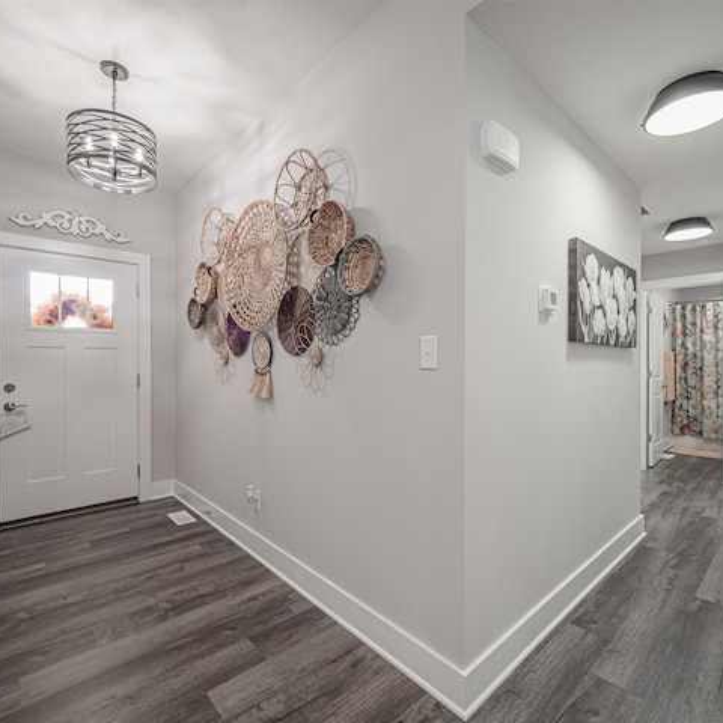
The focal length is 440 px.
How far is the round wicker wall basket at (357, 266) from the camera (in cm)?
186.1
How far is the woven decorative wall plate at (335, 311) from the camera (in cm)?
204.5
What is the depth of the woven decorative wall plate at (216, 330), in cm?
311.5
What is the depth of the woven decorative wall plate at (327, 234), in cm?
201.6
